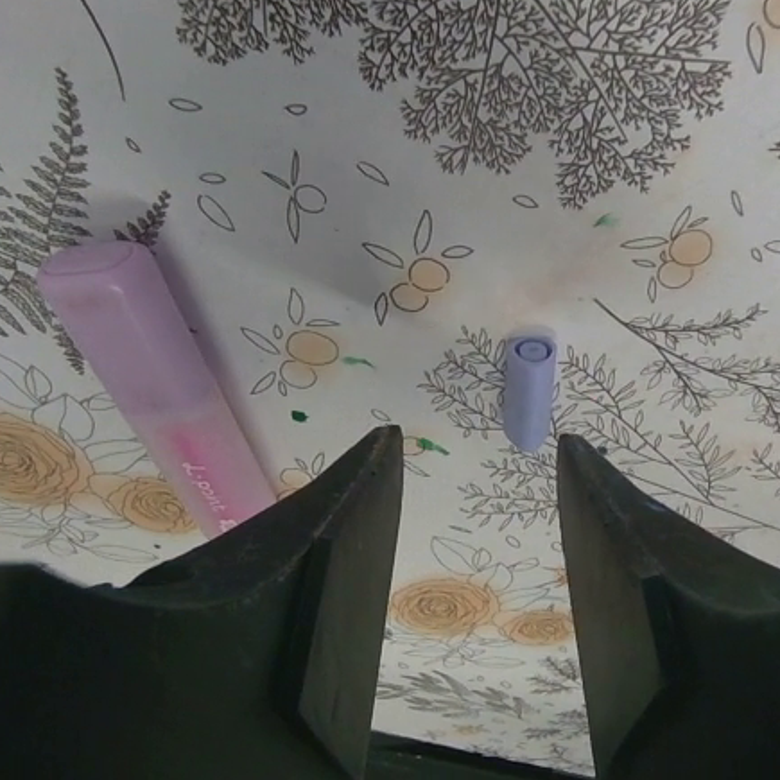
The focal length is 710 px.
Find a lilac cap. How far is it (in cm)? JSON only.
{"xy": [108, 291], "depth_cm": 14.1}
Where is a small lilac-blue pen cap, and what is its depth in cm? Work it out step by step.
Pixel: (529, 354)
Opposite edges: (504, 391), (550, 394)
Span in pixels = sqrt((550 - 504)^2 + (394 - 391)^2) = 46 px
True span ≈ 1.2 cm
Distance = focal length * true span / span in pixels = 710 * 1.2 / 46 = 18.5 cm
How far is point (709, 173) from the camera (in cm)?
15.0
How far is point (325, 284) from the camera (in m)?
0.164
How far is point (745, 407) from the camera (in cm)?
19.7
